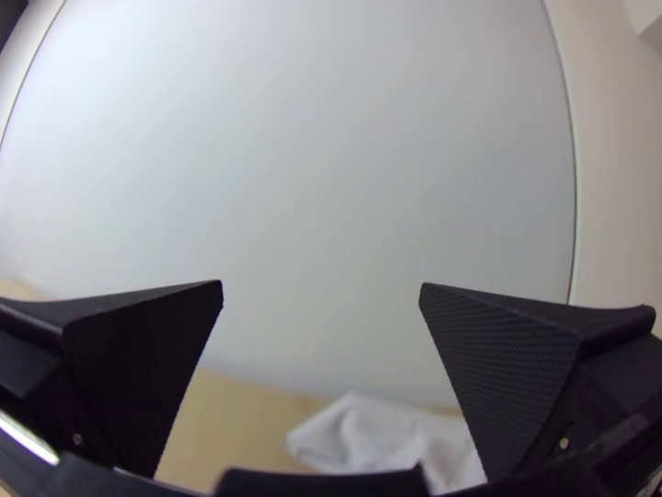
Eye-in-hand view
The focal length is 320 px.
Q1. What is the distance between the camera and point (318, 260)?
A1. 60.0 centimetres

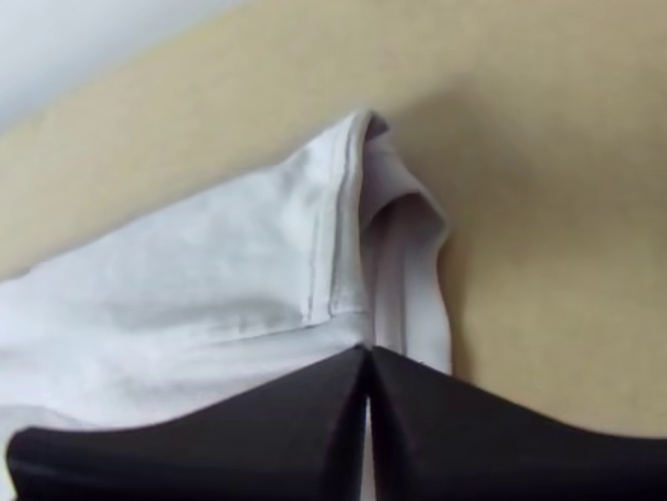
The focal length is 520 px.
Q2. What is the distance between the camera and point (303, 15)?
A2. 26.7 centimetres

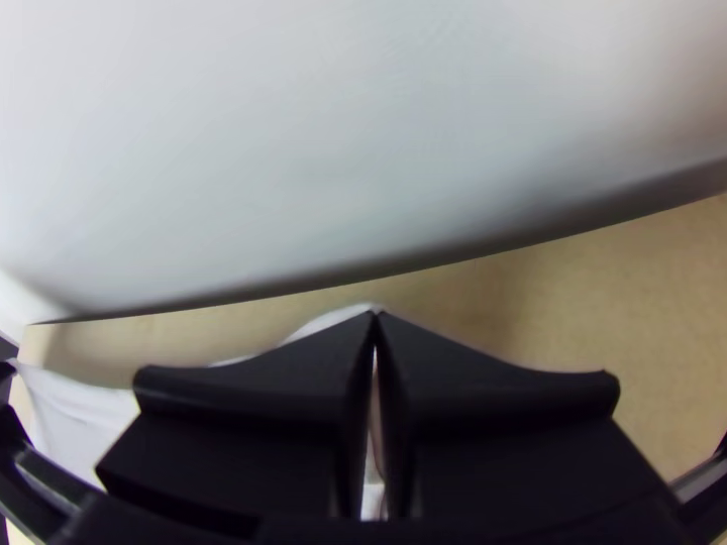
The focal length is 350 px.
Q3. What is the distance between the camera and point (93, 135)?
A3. 15.4 centimetres

